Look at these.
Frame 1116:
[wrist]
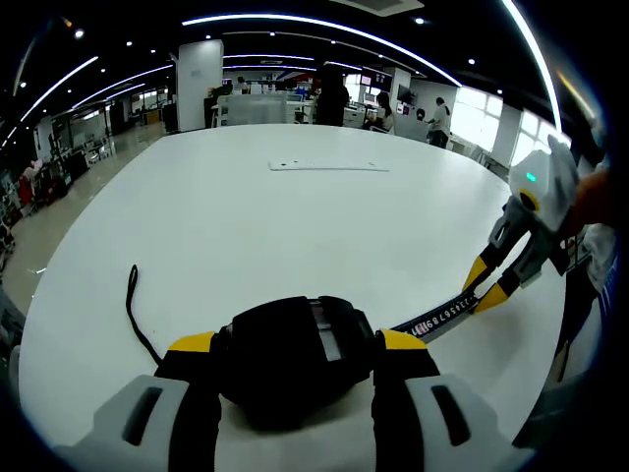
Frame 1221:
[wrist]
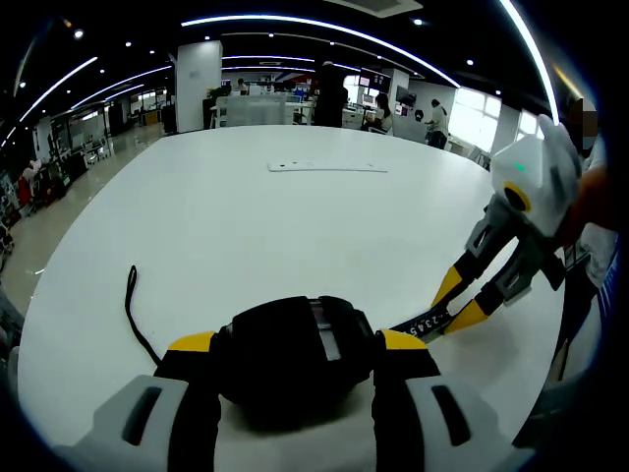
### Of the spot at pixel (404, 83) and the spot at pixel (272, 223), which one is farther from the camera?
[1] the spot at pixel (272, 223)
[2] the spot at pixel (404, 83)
2

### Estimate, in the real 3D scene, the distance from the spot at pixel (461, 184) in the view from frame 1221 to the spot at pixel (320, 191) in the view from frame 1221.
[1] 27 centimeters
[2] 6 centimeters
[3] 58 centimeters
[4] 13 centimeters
3

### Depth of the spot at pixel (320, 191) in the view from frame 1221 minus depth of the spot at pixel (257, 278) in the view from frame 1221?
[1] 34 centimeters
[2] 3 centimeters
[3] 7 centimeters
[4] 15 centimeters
4

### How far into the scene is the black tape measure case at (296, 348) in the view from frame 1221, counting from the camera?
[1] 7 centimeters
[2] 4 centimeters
1

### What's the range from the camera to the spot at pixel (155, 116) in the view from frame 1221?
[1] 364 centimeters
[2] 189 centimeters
1

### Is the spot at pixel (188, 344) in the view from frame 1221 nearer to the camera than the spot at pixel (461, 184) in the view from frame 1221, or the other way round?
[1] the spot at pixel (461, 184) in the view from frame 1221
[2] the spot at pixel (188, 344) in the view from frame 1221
2

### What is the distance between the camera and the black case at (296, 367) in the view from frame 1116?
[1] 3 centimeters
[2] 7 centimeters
2

